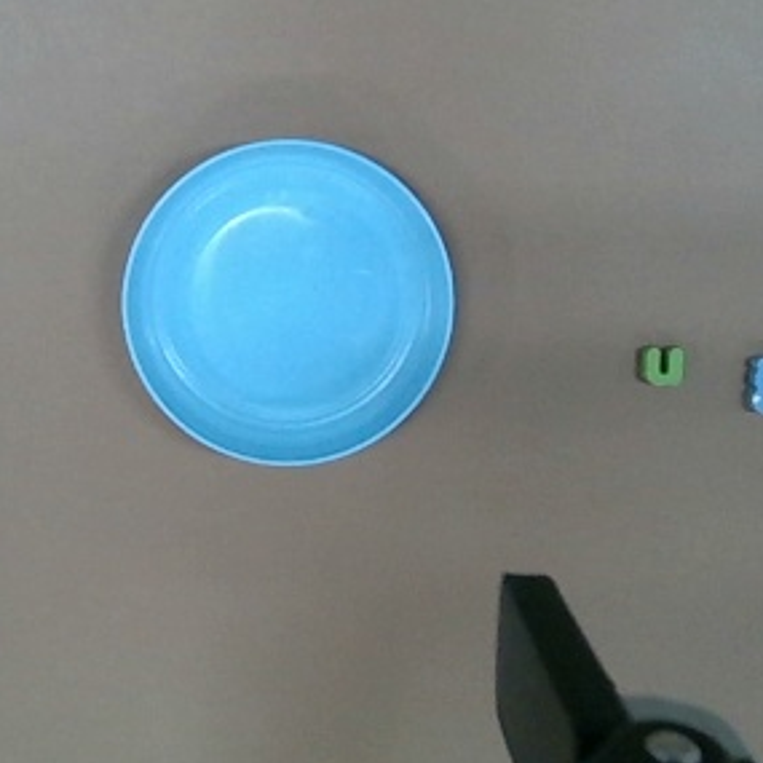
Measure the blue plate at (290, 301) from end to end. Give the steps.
True size ≈ 20.0 cm
Edges: (121, 302), (453, 302)
Size in the image = 453 − 121 = 332 px
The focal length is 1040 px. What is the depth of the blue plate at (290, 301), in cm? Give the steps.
Distance = focal length × true size / size in the image = 1040 × 20.0 / 332 = 62.7 cm
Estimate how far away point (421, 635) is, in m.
0.678
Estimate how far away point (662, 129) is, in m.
0.640
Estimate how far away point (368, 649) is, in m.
0.679
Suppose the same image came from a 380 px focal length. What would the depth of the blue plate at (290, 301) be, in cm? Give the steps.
Distance = focal length × true size / size in the image = 380 × 20.0 / 332 = 22.9 cm
